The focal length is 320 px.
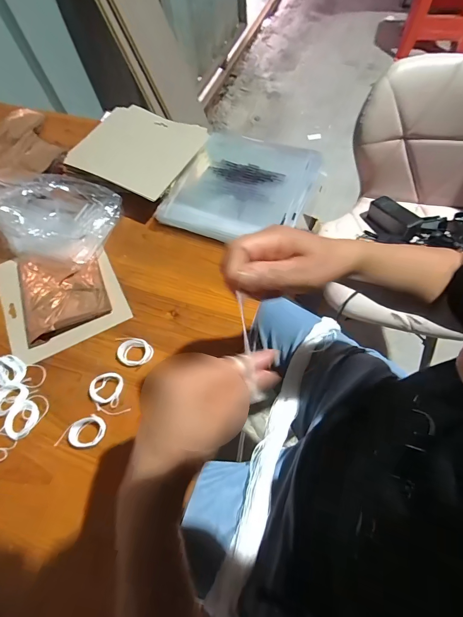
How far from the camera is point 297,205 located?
513 millimetres

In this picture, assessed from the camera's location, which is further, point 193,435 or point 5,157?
point 5,157

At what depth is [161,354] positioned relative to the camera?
1.412 ft

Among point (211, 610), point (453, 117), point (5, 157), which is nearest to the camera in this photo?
point (211, 610)

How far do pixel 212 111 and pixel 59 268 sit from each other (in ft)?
6.091

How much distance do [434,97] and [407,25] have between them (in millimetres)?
1787

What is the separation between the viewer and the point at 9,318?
1.531ft

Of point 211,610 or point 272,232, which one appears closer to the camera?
point 272,232

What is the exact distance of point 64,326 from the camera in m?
0.449

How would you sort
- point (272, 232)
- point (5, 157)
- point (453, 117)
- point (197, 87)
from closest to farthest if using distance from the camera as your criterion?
point (272, 232) < point (5, 157) < point (453, 117) < point (197, 87)

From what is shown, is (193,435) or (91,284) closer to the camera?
(193,435)

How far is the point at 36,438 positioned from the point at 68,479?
0.066m

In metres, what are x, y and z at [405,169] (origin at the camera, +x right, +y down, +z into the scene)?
(0.428, -0.343, 0.798)

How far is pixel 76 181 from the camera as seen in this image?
20.18 inches

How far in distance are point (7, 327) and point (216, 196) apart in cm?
36.8

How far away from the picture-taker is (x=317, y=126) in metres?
1.678

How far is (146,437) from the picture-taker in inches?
8.79

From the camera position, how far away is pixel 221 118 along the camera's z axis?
6.309ft

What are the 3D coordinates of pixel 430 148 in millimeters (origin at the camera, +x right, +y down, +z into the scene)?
(468, -376, 764)

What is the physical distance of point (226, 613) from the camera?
15.81 inches

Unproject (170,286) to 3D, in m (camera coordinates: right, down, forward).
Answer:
(-0.091, -0.033, 0.485)

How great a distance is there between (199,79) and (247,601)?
8.041 feet

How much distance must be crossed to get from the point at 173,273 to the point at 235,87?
6.875 feet
